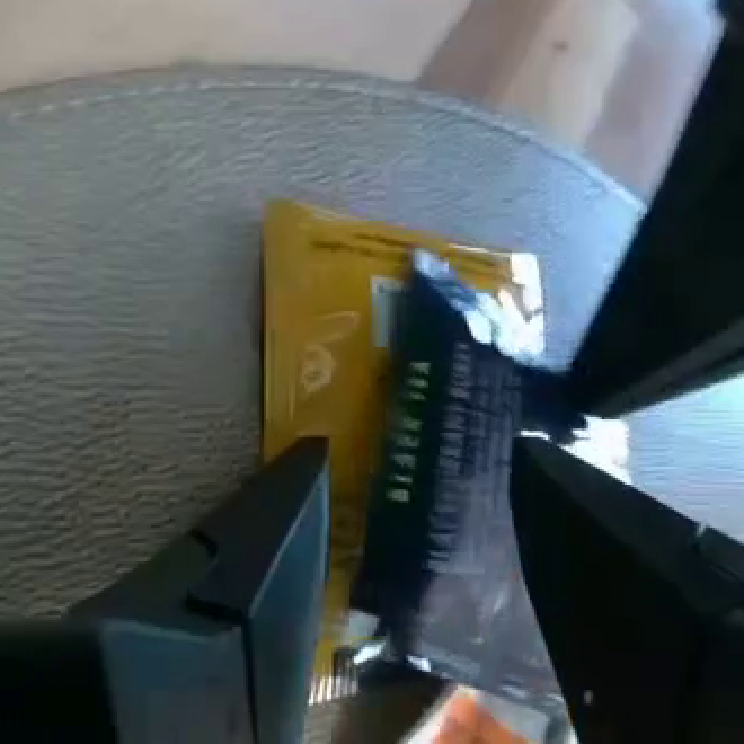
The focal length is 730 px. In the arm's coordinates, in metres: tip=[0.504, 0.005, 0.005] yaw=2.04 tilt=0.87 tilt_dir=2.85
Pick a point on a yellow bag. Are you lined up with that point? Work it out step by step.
Yellow bag: at (328, 328)
Spot straight below the gripper: (430, 465)
Error right in the picture ≈ -0.019 m
Error up in the picture ≈ 0.018 m
Picture right, in the arm's axes = (cos(yaw), sin(yaw)) = (cos(2.04), sin(2.04)) = (-0.452, 0.892)
Picture up, in the arm's axes = (-sin(yaw), cos(yaw)) = (-0.892, -0.452)
Move = error right × picture right + error up × picture up = -0.019 × (-0.452, 0.892) + 0.018 × (-0.892, -0.452) = (-0.007, -0.025) m
Goal = tip + move = (0.504, 0.005) + (-0.007, -0.025) = (0.497, -0.020) m
Length of the move = √((-0.007)² + (-0.025)²) = 0.026 m
Lined up (within 0.02 m)? 0.026 ≥ 0.02, so no
